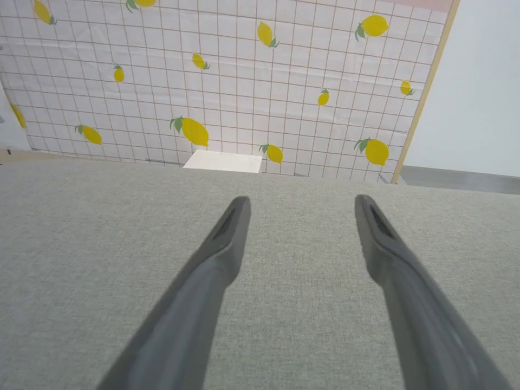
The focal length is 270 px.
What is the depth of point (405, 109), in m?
0.726
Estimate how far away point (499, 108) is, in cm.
88.7
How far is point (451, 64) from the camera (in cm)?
81.7
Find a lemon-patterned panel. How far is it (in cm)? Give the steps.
Position in the image: (216, 80)
Edges: (1, 81), (422, 92)
Size in pixels = √((422 - 1)² + (92 - 81)²) = 421 px
Real size ≈ 114.0 cm
Distance = focal length · real size / size in pixels = 270 · 114.0 / 421 = 73.1 cm
